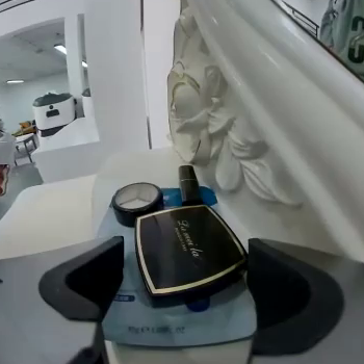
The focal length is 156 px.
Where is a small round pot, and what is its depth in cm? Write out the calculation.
Pixel: (136, 202)
Endpoints: (116, 214), (157, 186)
Apparent span = sqrt((157 - 116)**2 + (214 - 186)**2) = 50 px
Actual span ~ 4.8 cm
Distance from the camera = focal length * actual span / apparent span = 156 * 4.8 / 50 = 15.0 cm
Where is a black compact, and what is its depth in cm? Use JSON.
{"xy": [190, 254], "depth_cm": 9.9}
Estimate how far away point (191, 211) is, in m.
0.123
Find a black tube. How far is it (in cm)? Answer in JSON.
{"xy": [190, 180], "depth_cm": 17.1}
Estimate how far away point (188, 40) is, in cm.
14.7
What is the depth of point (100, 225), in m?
0.136
